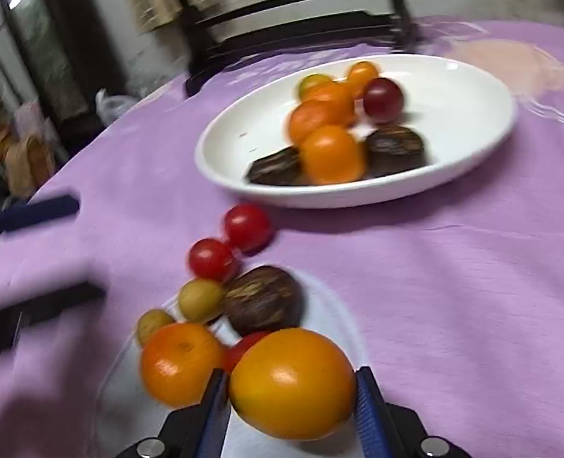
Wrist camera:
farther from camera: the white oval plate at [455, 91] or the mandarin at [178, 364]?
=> white oval plate
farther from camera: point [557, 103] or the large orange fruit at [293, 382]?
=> point [557, 103]
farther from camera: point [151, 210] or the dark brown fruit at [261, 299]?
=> point [151, 210]
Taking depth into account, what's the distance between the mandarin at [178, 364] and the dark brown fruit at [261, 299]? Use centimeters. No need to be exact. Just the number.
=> 5
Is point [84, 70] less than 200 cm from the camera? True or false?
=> true
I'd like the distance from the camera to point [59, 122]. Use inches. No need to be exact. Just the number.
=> 65
